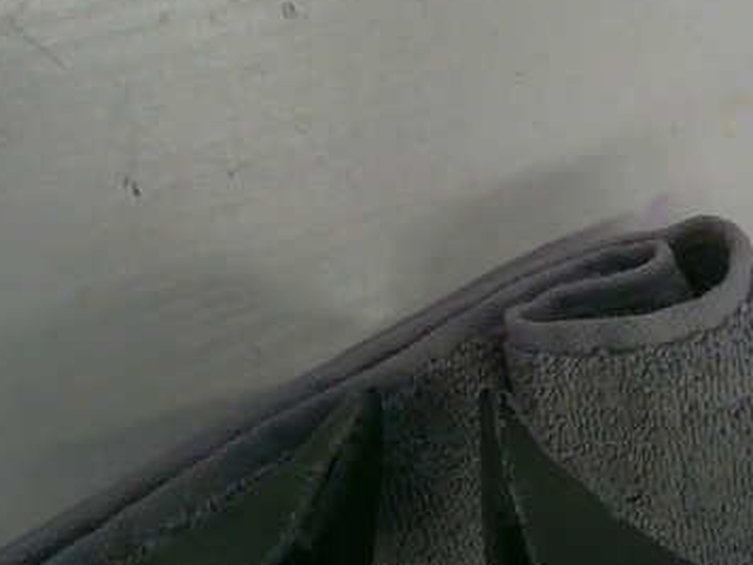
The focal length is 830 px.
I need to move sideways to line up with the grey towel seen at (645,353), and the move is 4.2 centimetres right.
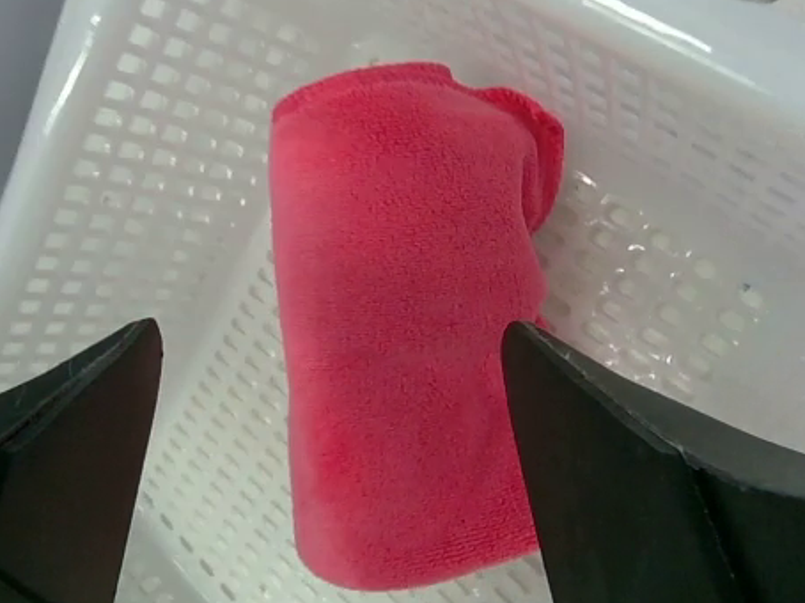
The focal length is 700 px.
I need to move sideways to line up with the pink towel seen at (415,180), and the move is 2.4 centimetres right.
